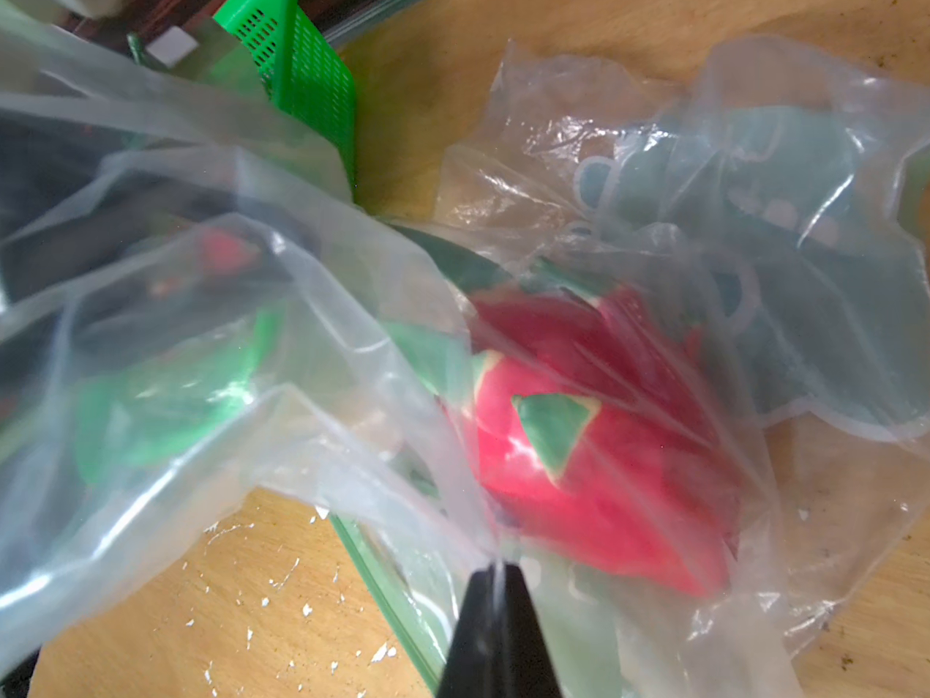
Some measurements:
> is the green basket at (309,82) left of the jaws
yes
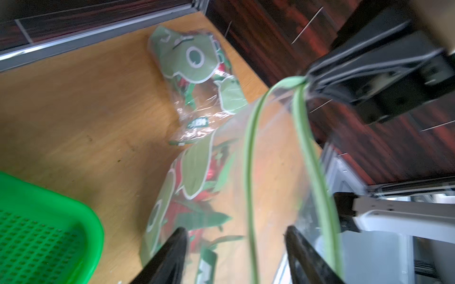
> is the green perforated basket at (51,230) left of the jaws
yes
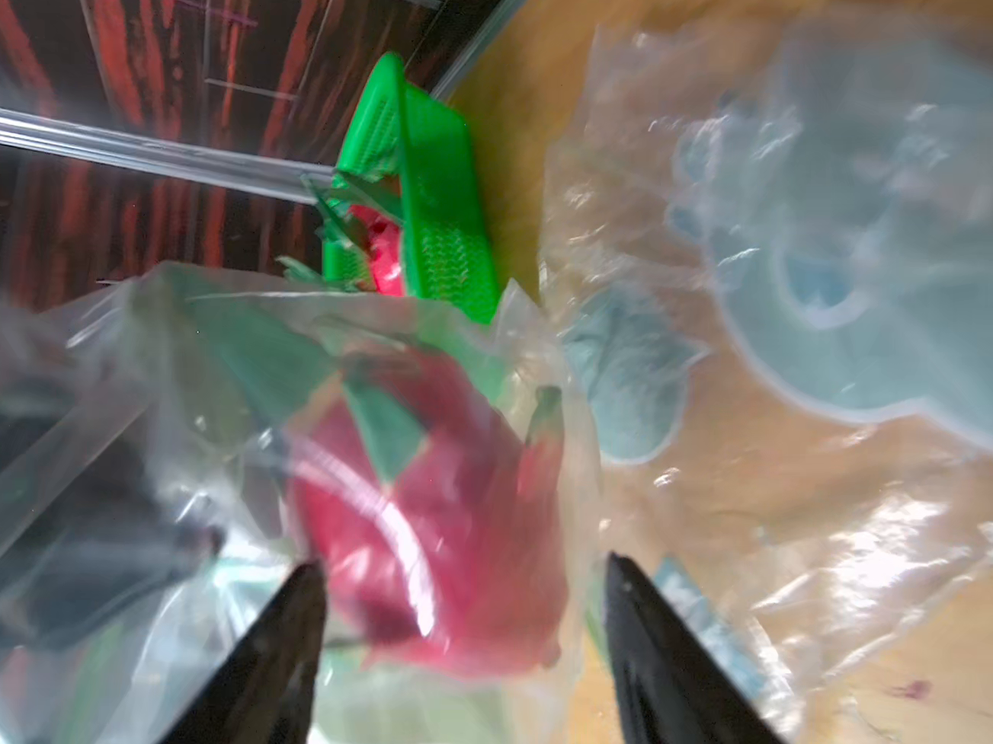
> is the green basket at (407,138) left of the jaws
yes
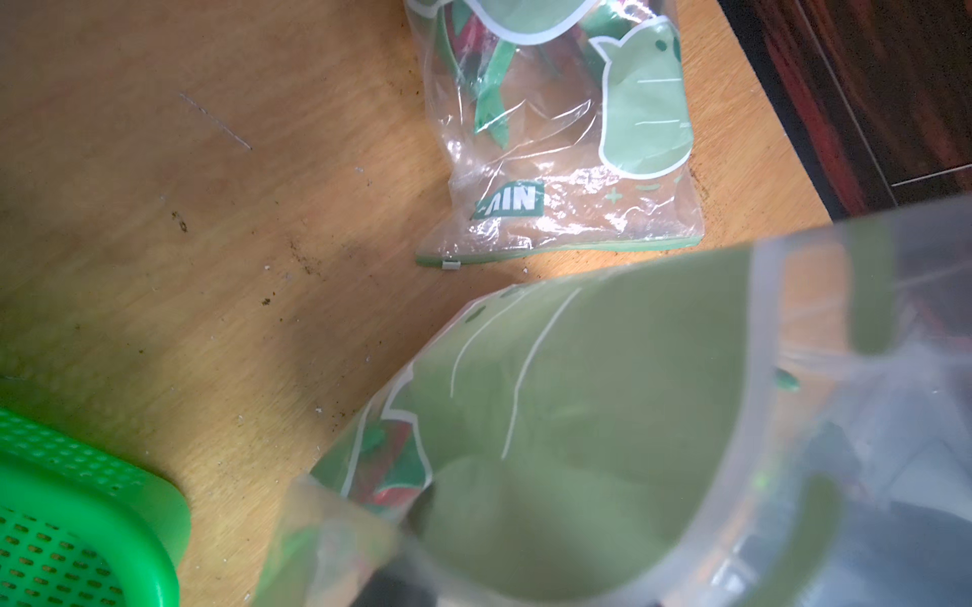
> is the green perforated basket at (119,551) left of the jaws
yes
